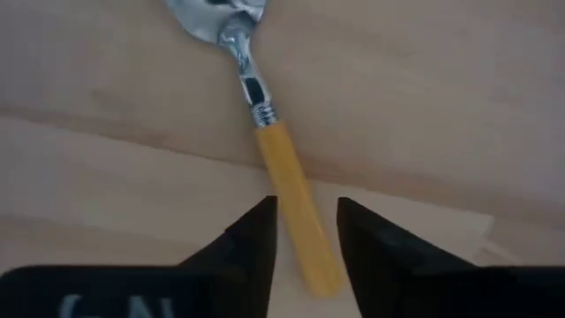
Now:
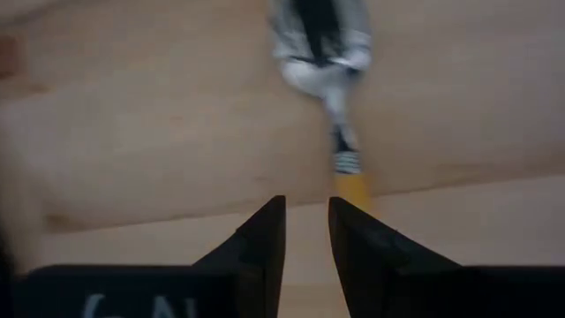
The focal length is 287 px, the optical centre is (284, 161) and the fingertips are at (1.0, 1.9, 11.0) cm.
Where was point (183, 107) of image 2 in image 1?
out of view
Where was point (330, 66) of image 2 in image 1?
[222, 4]
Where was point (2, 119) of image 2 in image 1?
out of view
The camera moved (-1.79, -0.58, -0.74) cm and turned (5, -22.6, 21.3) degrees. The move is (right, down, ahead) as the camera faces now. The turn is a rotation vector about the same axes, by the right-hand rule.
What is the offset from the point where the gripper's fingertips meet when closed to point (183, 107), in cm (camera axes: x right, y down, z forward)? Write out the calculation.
Same point in image 1: out of view, so can't triangulate
Depth by eye ≈ 15.3 cm
Right of the camera = (x − centre x) × depth / focal length = (183 − 284) × 15.3 / 287 = -5.4 cm
Down from the camera = (y − centre y) × depth / focal length = (107 − 161) × 15.3 / 287 = -2.9 cm
From the fingertips = (right, down, depth) − fingertips = (-5.4, -2.9, 15.3) − (1.0, 1.9, 11.0) = (-6.4, -4.8, 4.3) cm
Would the fingertips close on that exact spot? no
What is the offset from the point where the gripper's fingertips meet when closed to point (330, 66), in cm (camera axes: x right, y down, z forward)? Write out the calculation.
Same point in image 1: (222, 4)
Lens distortion: small
Without the rotation = (222, 4) rotated by (-5, 22.6, -21.3) degrees = (290, 51)
Shift in x = 290 − 330 = -40 px
Pixels from centre = 290 − 284 = 6 px
Depth = (focal length × move right − pixels from centre × move ahead) / shift = (287 × (-1.79) − 6 × (-0.74)) / (-40) = (-513.73 − (-4.44)) / (-40) = -509.29 / (-40) = 12.7 cm
Right of the camera = (x − centre x) × depth / focal length = (330 − 284) × 12.7 / 287 = 2.0 cm
Down from the camera = (y − centre y) × depth / focal length = (66 − 161) × 12.7 / 287 = -4.2 cm
From the fingertips = (right, down, depth) − fingertips = (2.0, -4.2, 12.7) − (1.0, 1.9, 11.0) = (1.0, -6.1, 1.7) cm
Would the fingertips close on that exact spot? no
